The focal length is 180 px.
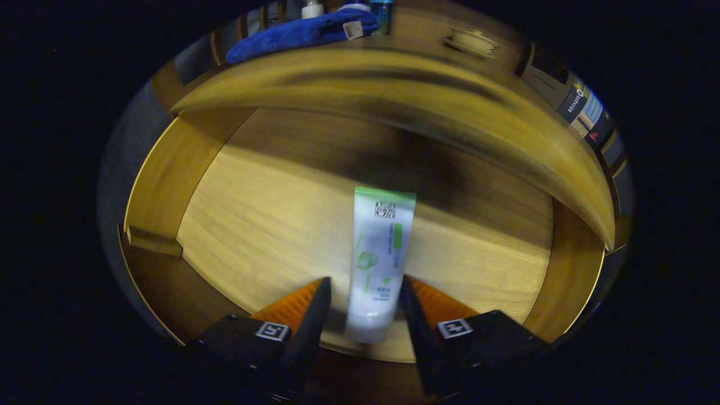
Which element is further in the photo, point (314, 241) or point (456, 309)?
point (314, 241)

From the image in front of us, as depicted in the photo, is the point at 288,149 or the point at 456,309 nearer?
the point at 456,309

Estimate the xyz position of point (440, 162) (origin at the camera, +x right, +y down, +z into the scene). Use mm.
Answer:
(71, -52, 161)

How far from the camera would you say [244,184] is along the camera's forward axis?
0.159m

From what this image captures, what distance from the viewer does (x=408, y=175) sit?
0.159m

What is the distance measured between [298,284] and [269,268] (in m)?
0.032

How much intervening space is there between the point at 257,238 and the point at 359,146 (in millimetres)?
137

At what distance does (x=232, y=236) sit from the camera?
148mm

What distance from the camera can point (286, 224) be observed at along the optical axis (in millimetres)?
151

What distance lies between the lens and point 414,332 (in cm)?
7.7

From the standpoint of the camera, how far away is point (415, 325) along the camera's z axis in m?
0.079

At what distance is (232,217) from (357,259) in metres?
0.135

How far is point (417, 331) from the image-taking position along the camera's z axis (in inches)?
2.85

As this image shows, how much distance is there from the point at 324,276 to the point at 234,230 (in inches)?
4.11

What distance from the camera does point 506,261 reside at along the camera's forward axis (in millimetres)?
138

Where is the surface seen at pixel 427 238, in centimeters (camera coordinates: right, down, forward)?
(5.1, 2.7, 14.6)
